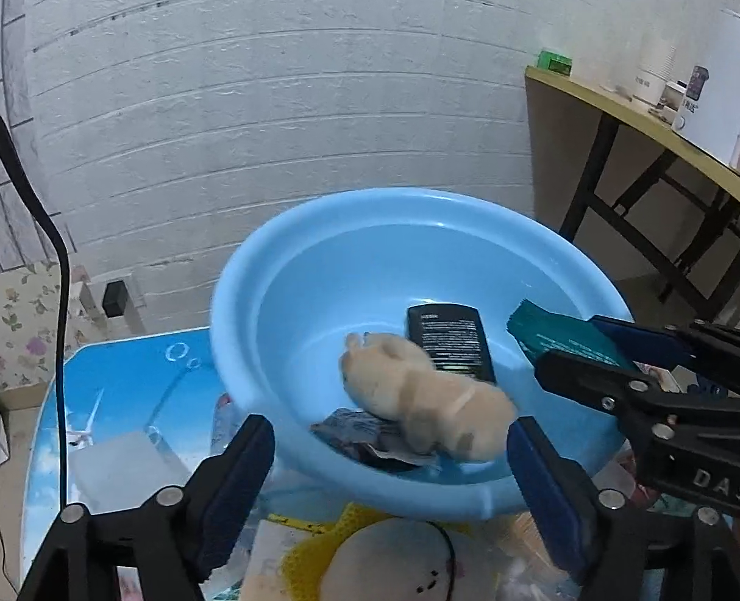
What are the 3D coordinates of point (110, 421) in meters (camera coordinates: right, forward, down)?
(-0.200, 0.224, 0.088)

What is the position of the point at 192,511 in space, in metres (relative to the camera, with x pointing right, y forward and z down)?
(-0.040, 0.067, 0.046)

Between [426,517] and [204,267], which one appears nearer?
[426,517]

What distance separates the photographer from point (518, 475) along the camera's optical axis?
95 millimetres

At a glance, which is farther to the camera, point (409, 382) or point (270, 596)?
point (409, 382)

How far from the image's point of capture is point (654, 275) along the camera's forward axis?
125.5 cm

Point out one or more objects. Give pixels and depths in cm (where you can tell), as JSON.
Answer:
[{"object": "tan plush toy", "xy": [424, 396], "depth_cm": 19.3}, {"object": "light blue basin", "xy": [327, 256], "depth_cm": 28.2}, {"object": "black cable", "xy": [63, 320]}, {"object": "dark wrapper", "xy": [369, 439], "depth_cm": 19.6}, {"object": "yellow side table", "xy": [658, 126], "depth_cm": 35.5}, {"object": "black remote-like box", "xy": [451, 341], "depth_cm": 26.8}]

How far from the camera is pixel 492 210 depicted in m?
0.29

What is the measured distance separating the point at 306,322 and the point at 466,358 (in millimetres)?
120

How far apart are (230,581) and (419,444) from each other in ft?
0.43

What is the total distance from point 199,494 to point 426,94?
0.67m

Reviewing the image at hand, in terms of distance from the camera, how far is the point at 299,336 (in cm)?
27.0

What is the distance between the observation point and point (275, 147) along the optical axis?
577mm

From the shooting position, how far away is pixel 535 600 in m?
0.14

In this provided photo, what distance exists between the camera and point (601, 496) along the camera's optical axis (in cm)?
6.4

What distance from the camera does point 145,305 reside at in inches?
27.32

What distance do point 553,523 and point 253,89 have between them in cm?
61.8

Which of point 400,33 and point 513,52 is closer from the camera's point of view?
point 400,33
